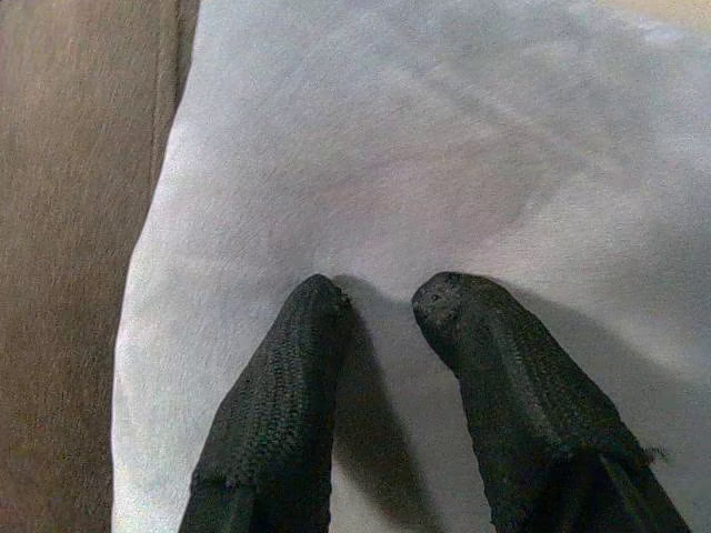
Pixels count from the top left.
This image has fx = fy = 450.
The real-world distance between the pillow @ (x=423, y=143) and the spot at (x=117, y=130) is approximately 0.123 m.
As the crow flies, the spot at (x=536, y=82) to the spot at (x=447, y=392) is 0.073 m.
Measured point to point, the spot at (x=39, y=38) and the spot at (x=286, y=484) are 0.228 m apart.
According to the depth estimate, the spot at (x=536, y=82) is 0.105 m from the camera.
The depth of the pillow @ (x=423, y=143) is 0.108 m.
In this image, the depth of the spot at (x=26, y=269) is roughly 0.151 m.
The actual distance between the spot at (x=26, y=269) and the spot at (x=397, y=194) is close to 0.129 m.
